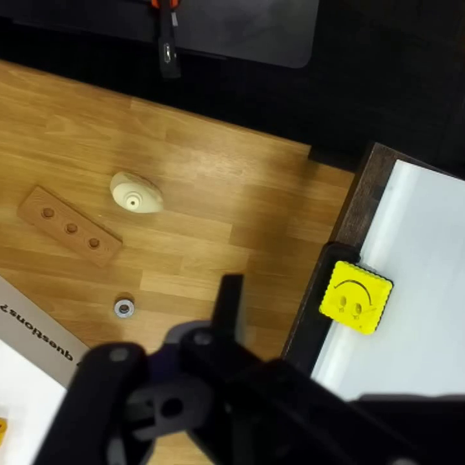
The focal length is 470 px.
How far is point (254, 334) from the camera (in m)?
0.667
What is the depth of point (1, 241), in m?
0.547
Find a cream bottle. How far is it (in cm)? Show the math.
Position in the image: (136, 192)
Endpoints: (109, 185), (163, 203)
Apparent span = sqrt((163 - 109)^2 + (203 - 185)^2) = 57 px
True span ≈ 5.9 cm
Depth = focal length * true span / apparent span = 470 * 5.9 / 57 = 48.6 cm
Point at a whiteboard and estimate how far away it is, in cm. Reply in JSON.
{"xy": [442, 258], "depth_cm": 39.7}
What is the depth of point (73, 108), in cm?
52.9
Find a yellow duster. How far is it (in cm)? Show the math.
Position in the image: (356, 297)
Endpoints: (328, 285), (383, 310)
Apparent span = sqrt((383 - 328)^2 + (310 - 285)^2) = 60 px
True span ≈ 5.2 cm
Depth = focal length * true span / apparent span = 470 * 5.2 / 60 = 40.7 cm
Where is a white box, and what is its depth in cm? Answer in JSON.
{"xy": [19, 381], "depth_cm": 48.7}
